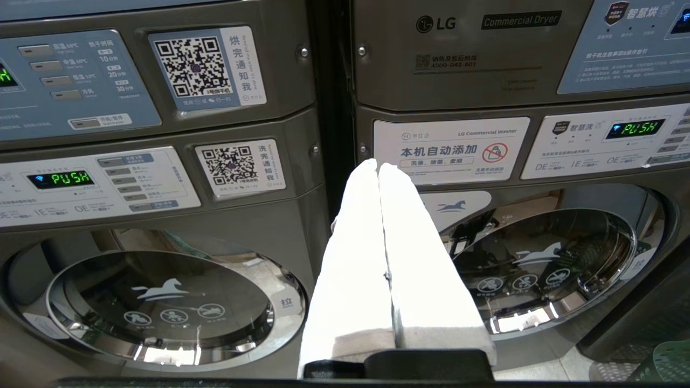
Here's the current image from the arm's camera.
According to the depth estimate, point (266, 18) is 13.3 inches from the camera.
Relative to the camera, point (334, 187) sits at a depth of 22.5 inches.
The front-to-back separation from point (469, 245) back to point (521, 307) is 7.4 inches.
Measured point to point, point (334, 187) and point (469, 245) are 10.3 inches apart.
